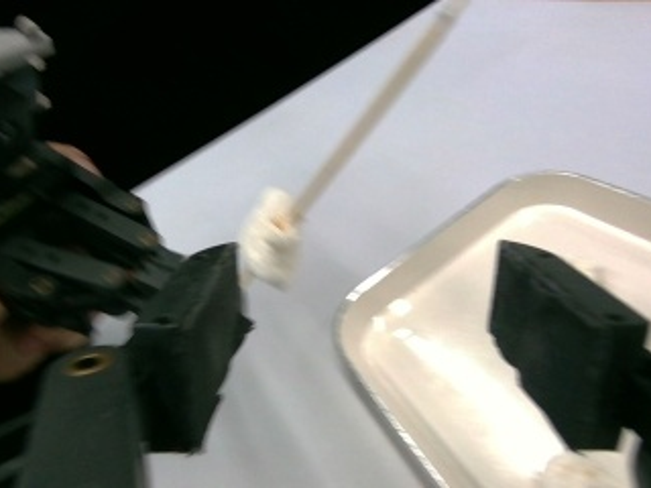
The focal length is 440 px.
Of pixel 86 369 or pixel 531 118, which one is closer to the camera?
pixel 86 369

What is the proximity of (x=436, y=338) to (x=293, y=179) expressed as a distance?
0.665 feet

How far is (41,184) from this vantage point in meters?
0.157

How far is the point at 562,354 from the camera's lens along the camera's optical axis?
75 mm

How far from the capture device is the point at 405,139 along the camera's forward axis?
0.349m

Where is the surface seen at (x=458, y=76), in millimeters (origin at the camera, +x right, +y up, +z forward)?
(119, 150, 392)

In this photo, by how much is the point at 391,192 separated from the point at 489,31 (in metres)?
0.248

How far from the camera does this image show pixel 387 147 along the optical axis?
34.9 centimetres

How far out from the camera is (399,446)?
179 mm

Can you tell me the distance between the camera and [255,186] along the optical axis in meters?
0.385

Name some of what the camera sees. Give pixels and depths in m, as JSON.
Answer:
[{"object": "tray", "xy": [466, 214], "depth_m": 0.237}]

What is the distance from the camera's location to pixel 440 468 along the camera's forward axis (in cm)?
16.0

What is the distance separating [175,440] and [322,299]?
18.3 centimetres

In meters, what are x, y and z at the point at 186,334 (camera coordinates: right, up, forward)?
(-0.022, -0.014, 0.071)

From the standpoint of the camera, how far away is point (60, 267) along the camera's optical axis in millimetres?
148

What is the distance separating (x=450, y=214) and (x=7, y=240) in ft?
0.716

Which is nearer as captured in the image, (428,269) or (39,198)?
(39,198)

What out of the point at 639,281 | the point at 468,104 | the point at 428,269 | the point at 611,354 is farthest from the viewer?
the point at 468,104
